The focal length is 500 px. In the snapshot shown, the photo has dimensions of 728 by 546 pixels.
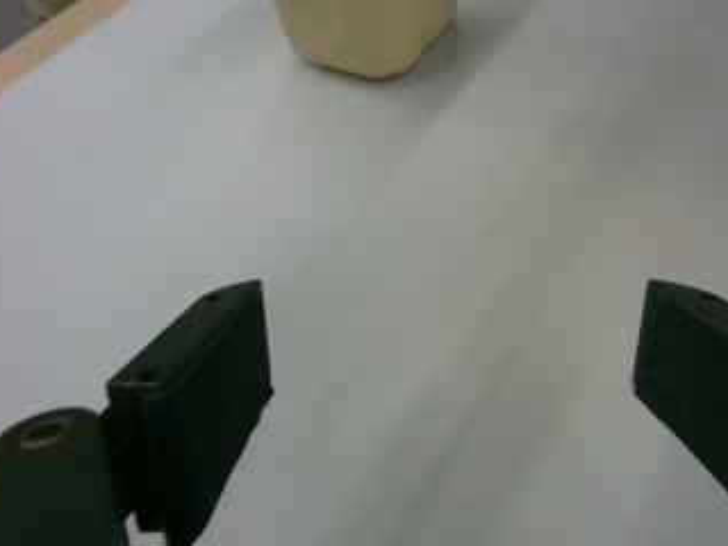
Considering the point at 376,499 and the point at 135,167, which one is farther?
the point at 135,167

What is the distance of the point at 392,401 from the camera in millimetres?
182

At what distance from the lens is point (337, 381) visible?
19.1 centimetres

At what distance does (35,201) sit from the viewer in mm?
283

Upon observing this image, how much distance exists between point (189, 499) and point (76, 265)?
0.705ft

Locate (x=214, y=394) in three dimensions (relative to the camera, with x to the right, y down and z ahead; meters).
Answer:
(-0.023, 0.019, 0.079)

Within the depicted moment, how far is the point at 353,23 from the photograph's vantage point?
24.7 cm

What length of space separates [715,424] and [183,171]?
0.261m

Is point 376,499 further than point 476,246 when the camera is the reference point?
No

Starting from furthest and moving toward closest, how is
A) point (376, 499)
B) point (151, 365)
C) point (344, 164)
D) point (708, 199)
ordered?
point (344, 164)
point (708, 199)
point (376, 499)
point (151, 365)

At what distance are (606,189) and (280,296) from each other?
0.497 ft

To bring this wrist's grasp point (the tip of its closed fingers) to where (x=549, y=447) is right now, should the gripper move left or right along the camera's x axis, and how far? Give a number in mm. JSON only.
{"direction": "right", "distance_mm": 42}

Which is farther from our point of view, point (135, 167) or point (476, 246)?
point (135, 167)

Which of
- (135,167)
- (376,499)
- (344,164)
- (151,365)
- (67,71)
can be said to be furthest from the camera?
(67,71)

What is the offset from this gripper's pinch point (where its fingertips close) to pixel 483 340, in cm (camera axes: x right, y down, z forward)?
(2.6, 1.8, 7.5)

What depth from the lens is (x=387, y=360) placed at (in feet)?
0.627

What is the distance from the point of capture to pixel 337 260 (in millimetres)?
221

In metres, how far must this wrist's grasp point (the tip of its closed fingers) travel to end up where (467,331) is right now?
0.082

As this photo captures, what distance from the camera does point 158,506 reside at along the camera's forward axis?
7.1cm

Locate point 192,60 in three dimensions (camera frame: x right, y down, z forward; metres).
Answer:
(-0.109, -0.137, 0.328)

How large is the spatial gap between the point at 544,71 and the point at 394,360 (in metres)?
0.181

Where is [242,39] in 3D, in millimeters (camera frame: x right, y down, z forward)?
(-78, -152, 329)

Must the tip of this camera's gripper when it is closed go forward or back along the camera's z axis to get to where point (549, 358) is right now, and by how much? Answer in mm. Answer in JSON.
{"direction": "forward", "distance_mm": 66}

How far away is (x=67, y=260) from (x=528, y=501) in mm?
234

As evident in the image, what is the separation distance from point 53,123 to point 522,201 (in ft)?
0.932

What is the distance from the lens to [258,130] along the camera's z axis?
0.278 metres

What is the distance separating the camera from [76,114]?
0.319m
